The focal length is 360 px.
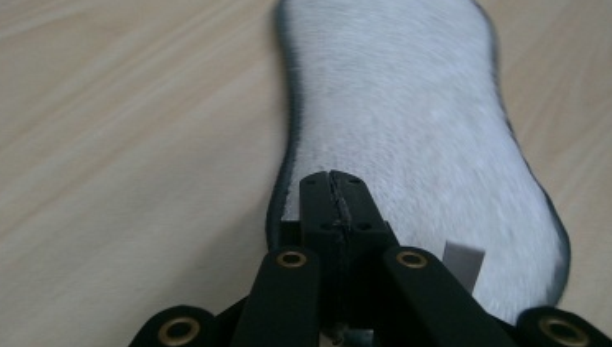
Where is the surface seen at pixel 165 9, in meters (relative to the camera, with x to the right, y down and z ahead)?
(-0.064, -0.075, 0.161)

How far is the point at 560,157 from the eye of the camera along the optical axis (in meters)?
0.160

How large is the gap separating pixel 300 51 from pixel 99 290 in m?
0.122

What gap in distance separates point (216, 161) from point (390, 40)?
0.100 meters

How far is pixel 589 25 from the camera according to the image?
0.663 ft

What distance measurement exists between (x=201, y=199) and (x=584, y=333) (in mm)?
109

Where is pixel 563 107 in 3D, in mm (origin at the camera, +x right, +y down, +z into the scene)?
(123, -32, 173)

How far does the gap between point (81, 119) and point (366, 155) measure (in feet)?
0.354

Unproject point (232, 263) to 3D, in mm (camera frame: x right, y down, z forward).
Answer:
(-25, 31, 120)

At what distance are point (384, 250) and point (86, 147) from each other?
11.3 centimetres

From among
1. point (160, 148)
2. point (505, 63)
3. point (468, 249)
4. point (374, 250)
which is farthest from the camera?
point (505, 63)

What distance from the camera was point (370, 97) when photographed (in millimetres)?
150

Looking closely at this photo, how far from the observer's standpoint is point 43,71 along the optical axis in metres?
0.139

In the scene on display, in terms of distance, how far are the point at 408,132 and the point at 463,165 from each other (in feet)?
0.078

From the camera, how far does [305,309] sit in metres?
0.057

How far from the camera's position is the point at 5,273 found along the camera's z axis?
0.354 feet

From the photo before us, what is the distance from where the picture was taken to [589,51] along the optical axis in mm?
193

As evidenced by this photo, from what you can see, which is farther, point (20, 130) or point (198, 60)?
point (198, 60)

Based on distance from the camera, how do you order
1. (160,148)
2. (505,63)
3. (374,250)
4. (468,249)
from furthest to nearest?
1. (505,63)
2. (160,148)
3. (468,249)
4. (374,250)

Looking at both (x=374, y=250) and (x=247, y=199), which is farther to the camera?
(x=247, y=199)

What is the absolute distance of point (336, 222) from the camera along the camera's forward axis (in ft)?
0.269

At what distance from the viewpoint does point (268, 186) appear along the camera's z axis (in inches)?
5.25
